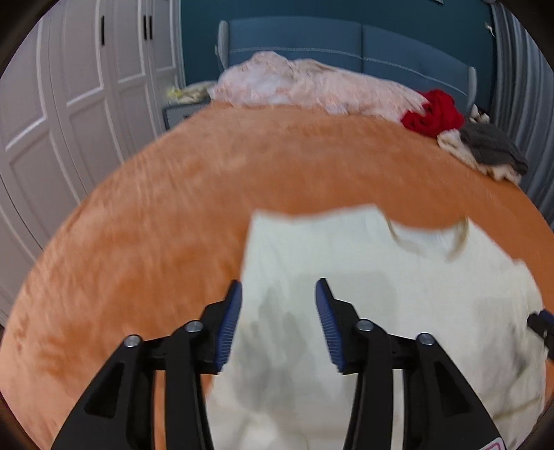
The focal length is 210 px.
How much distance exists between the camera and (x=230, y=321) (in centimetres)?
8.8

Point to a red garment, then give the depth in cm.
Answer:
[433, 114], 74.4 cm

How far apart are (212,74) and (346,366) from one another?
1.87 metres

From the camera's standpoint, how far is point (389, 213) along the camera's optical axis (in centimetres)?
33.6

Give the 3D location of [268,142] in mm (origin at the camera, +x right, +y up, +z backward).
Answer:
(-26, 241, -545)

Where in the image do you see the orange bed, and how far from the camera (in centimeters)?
[156, 194], 37.1 centimeters

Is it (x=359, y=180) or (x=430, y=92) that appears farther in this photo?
(x=430, y=92)

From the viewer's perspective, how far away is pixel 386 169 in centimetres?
45.4

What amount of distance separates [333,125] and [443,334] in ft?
2.41

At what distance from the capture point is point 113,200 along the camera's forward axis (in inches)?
14.08

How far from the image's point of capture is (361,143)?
0.57m

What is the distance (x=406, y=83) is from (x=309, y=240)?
4.846ft

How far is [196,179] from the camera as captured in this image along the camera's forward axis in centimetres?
40.7

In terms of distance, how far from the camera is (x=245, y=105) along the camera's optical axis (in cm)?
90.1

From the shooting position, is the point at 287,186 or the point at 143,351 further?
the point at 287,186

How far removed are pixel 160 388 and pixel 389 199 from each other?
0.45m

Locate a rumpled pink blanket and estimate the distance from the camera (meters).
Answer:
(312, 87), 0.847 meters

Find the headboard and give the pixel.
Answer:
[346,42]

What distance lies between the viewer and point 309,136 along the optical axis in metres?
0.59

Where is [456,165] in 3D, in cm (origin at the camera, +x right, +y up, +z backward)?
(65.2, 24.3, -55.4)

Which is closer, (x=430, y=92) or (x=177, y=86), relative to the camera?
(x=430, y=92)
